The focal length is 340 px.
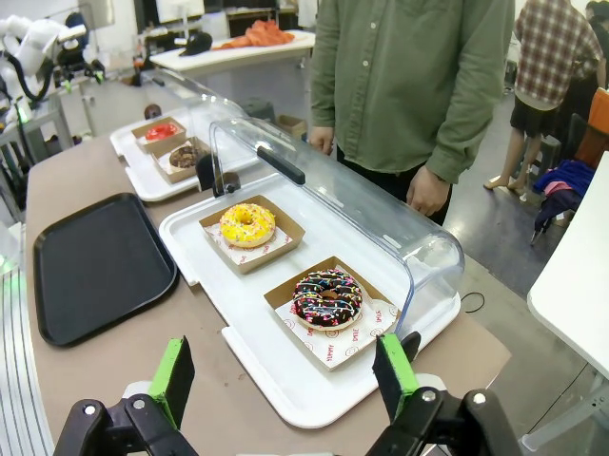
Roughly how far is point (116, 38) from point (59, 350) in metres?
4.66

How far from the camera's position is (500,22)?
41.5cm

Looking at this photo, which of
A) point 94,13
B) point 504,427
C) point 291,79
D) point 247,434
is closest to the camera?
point 504,427

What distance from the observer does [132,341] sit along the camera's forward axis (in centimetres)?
43.3

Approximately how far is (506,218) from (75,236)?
200.5 cm

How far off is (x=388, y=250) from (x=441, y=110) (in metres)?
0.39

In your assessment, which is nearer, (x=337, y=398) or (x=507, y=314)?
(x=337, y=398)

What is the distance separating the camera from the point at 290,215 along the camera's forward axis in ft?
2.09

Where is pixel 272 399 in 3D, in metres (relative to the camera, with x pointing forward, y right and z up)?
(0.356, -0.036, -0.185)

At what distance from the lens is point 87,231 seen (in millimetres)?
615

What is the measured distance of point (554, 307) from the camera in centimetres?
45.8

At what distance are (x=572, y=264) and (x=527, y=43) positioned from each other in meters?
1.36

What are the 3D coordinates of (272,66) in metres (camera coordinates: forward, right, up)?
(2.468, -0.254, 1.314)

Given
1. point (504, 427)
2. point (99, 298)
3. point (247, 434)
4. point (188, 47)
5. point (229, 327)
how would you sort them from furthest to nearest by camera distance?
point (188, 47) → point (99, 298) → point (229, 327) → point (247, 434) → point (504, 427)

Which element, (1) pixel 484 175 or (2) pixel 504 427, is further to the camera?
(1) pixel 484 175

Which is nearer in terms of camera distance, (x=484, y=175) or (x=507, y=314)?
(x=507, y=314)

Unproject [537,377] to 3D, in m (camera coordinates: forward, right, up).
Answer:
(1.028, 0.890, -0.548)

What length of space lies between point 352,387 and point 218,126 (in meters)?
0.42

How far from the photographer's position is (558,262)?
535mm

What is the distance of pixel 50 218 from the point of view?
0.66 meters

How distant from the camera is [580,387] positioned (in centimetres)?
95.5

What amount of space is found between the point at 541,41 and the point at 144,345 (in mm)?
1886

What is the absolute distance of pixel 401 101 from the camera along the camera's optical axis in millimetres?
577
